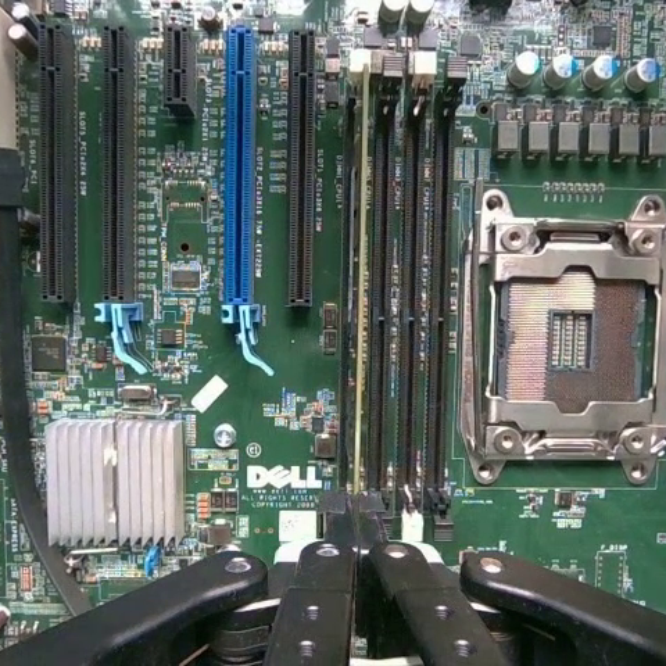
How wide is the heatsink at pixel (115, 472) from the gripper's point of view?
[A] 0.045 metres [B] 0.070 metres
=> A
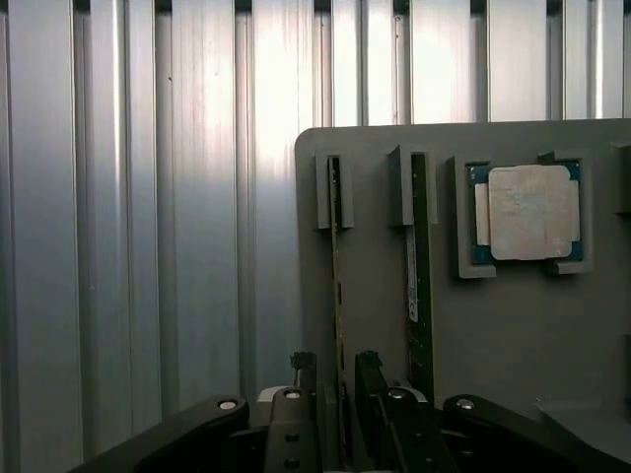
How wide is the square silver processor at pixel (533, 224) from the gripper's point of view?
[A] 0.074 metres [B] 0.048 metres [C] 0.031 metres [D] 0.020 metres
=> B
